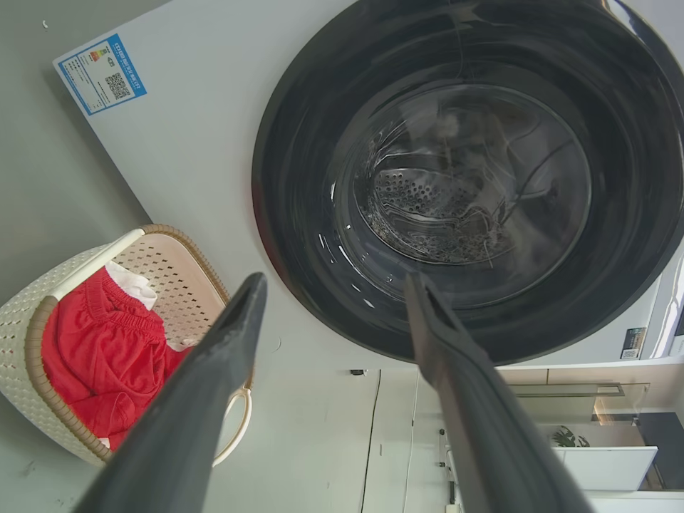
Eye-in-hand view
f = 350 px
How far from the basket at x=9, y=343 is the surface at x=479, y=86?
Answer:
496 mm
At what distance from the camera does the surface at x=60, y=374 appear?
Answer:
375 mm
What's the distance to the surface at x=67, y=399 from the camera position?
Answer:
382 mm
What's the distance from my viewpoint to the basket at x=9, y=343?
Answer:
279 mm
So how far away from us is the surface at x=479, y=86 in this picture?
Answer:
357 mm
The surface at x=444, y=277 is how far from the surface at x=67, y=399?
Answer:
515 mm
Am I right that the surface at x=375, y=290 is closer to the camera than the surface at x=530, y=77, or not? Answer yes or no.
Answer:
no
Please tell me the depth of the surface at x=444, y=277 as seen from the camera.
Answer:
524 mm
